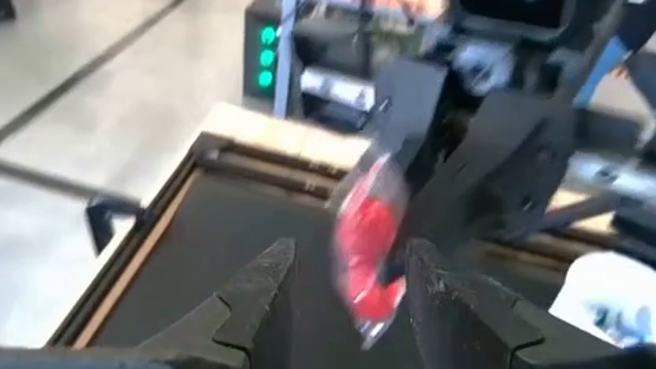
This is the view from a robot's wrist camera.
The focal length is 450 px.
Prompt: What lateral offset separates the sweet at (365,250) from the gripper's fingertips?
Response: 0.4 centimeters right

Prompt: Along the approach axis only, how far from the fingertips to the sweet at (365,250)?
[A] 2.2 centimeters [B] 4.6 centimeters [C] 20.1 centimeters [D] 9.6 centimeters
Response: A

